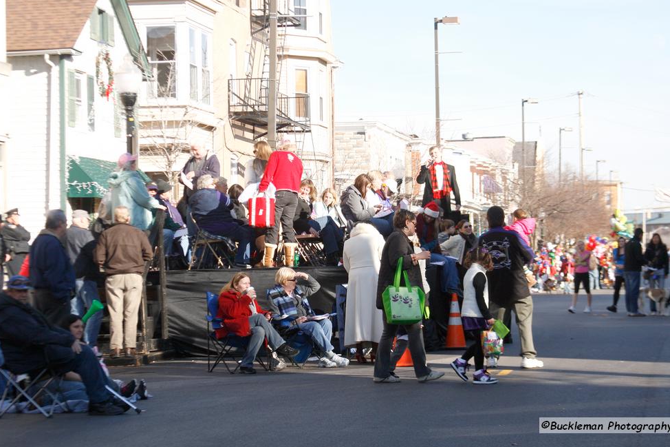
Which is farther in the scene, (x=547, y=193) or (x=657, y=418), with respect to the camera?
(x=547, y=193)

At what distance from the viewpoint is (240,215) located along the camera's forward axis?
16035 millimetres

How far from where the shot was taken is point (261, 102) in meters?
35.8

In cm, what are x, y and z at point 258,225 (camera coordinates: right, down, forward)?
(-116, 3, 1496)

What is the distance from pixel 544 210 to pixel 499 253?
4725 cm

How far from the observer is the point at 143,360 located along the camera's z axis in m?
14.3

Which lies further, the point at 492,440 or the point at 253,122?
the point at 253,122

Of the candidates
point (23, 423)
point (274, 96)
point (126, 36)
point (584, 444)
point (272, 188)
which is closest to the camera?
point (584, 444)

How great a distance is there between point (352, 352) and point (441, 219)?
3180 millimetres

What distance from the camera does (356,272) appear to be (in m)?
13.3

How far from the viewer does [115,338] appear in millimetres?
13794

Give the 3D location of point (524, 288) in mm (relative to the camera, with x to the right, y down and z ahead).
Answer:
(2414, 832, 12612)

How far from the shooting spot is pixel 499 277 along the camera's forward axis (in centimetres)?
1264

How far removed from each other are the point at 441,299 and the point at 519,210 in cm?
225

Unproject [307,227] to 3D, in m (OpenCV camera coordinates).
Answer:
(-0.47, 0.07, 16.63)

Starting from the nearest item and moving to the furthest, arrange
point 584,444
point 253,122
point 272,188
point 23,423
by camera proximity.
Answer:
point 584,444 < point 23,423 < point 272,188 < point 253,122

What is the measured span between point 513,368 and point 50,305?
5.90 m

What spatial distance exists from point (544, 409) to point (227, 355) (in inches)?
248

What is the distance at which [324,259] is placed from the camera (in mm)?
16328

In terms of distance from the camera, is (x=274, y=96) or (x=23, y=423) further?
(x=274, y=96)

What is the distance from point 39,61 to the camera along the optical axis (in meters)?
25.3

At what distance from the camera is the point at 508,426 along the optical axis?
836 centimetres

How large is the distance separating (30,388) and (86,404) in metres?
0.63
